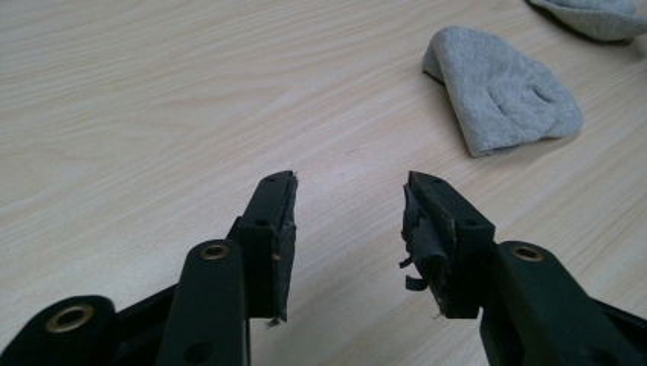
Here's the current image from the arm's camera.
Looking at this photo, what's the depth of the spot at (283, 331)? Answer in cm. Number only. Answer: 12.1
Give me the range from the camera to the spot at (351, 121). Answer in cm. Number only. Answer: 18.4
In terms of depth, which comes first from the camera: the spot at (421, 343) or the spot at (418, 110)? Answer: spot at (421, 343)
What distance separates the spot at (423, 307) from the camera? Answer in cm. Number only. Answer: 13.0
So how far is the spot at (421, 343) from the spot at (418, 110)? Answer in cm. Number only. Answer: 12.6
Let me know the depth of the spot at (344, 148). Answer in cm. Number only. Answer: 17.2
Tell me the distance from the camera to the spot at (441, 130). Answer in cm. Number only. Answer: 18.6
